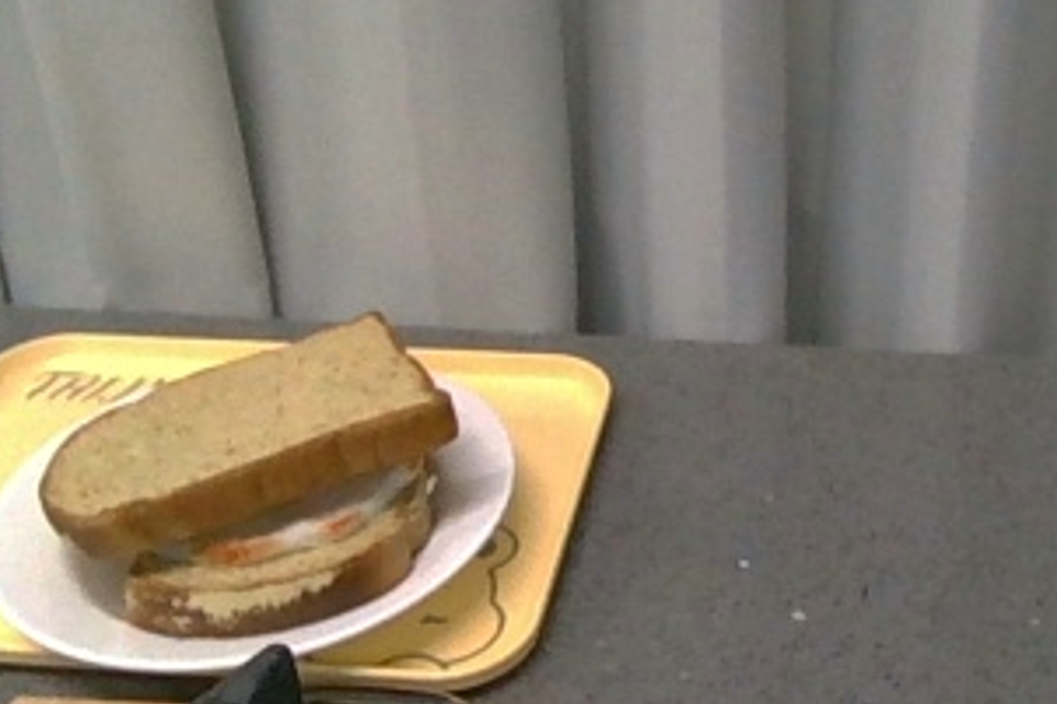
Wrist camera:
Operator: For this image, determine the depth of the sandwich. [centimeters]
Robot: Approximately 49.7 cm.
